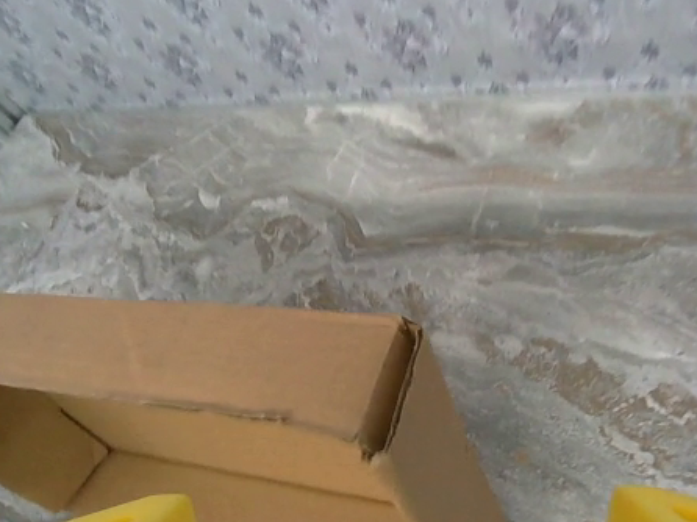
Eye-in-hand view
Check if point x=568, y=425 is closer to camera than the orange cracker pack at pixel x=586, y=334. I can't find the orange cracker pack in this picture.
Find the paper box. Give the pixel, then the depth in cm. x=408, y=382, 18.2 cm
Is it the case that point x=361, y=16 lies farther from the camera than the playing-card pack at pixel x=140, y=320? I can't spot any playing-card pack.
